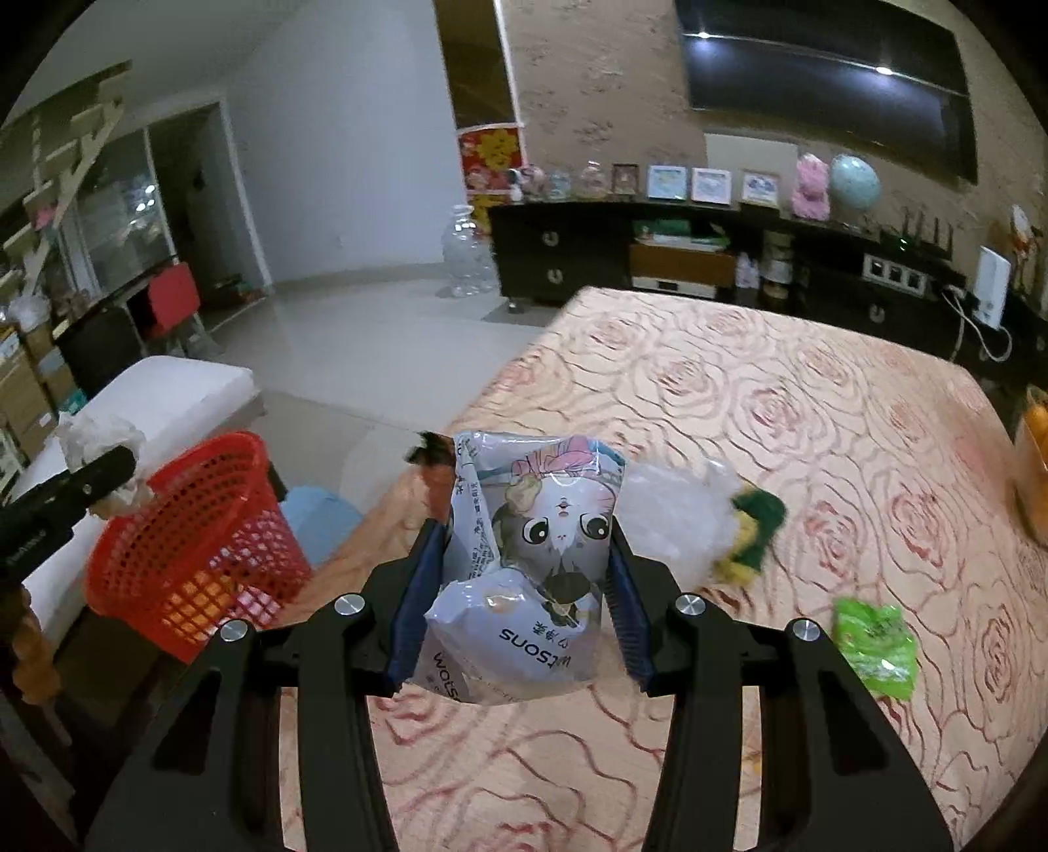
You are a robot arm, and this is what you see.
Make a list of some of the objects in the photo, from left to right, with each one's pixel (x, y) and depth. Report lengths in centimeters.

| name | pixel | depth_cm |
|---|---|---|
| blue plastic stool | [319, 520] | 44.3 |
| picture frame | [625, 179] | 111.3 |
| picture frame | [664, 182] | 105.6 |
| picture frame | [709, 185] | 98.9 |
| picture frame | [759, 188] | 90.8 |
| pink plush toy | [810, 198] | 81.9 |

